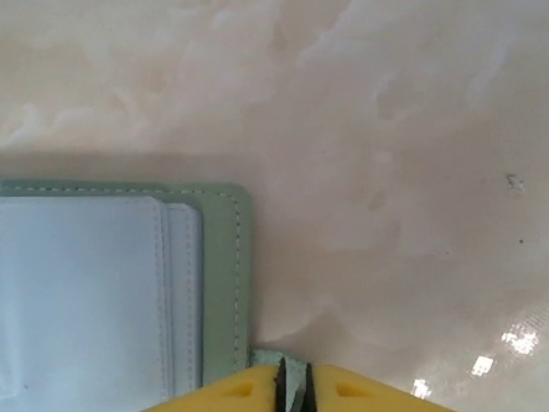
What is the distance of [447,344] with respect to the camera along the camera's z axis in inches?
4.70

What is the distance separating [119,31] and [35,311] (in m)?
0.072

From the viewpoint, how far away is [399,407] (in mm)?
71

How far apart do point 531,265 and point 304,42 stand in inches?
3.06

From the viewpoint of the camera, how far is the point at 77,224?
11.9cm

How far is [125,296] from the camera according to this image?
120mm

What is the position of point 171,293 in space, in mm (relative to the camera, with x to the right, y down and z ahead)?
(-25, 21, 119)

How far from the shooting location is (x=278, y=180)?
12.0 centimetres

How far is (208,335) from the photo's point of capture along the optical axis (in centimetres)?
12.0

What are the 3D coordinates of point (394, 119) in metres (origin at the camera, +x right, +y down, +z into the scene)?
(0.029, -0.021, 0.117)

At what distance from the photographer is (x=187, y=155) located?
12.1 cm

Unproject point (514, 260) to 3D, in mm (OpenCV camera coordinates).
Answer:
(59, 13, 117)

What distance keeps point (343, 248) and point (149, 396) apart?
6.1 cm

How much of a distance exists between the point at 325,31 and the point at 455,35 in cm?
3.1

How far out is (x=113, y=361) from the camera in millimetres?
122

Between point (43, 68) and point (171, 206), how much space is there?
0.047m

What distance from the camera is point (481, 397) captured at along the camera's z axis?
0.120m

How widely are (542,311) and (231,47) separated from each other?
10.0 cm
